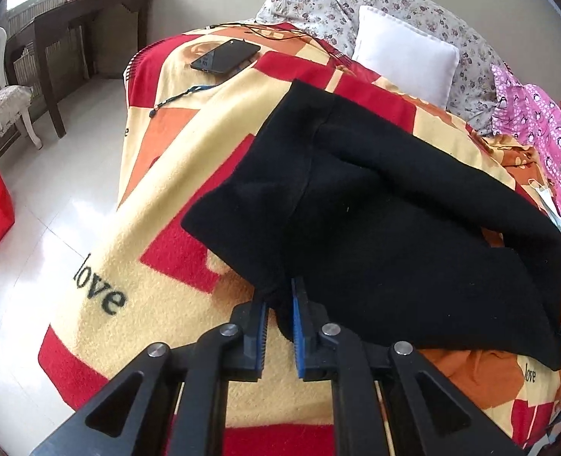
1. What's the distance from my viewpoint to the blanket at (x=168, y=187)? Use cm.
From the lens, the blanket at (x=168, y=187) is about 16.7 cm away.
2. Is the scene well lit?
Yes, the scene is bright enough to see clearly.
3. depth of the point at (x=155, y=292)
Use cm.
The range from the camera to the point at (x=155, y=292) is 13.0 cm.
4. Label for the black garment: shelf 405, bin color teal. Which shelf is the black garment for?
Shelf 405
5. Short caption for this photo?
Gripper pinching a black garment on a bed
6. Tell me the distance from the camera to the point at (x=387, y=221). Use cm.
The estimated depth of the point at (x=387, y=221) from the camera is 17.9 cm.
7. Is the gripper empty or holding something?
Holding dark fabric
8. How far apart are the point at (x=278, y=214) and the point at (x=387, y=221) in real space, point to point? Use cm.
The point at (x=278, y=214) and the point at (x=387, y=221) are 9.2 cm apart.
